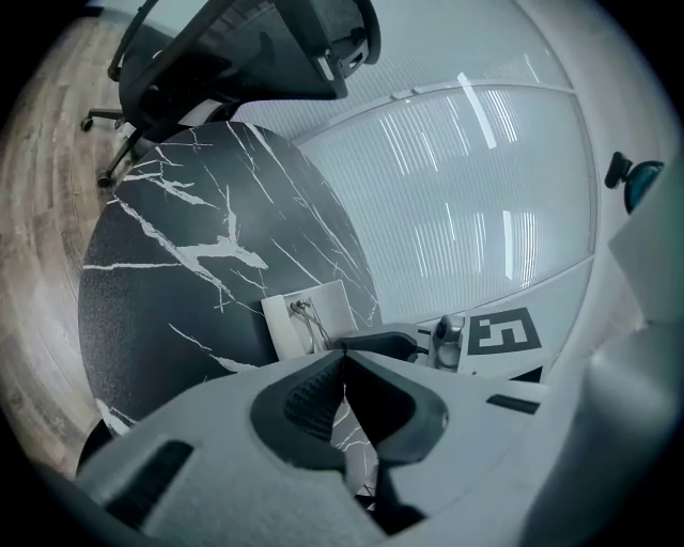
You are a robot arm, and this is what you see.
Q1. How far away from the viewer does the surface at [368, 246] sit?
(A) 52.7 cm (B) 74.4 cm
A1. B

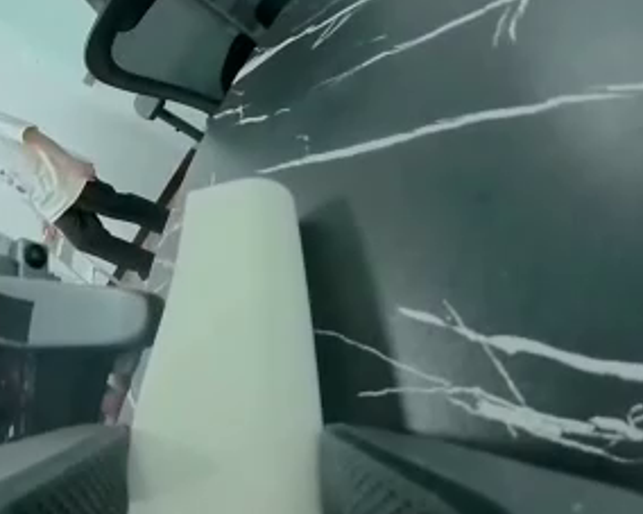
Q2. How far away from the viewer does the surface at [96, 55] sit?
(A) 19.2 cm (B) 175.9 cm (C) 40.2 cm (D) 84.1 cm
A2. C

